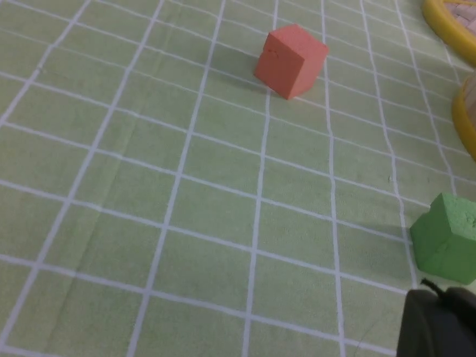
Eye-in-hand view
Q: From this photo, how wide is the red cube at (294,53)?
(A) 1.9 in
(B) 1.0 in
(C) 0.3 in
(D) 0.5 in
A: A
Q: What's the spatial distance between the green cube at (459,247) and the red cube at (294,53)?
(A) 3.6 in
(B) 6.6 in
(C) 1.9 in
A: B
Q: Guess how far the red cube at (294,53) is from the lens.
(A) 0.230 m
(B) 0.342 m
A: B
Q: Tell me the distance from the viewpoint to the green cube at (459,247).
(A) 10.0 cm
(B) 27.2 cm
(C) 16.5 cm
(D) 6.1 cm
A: B
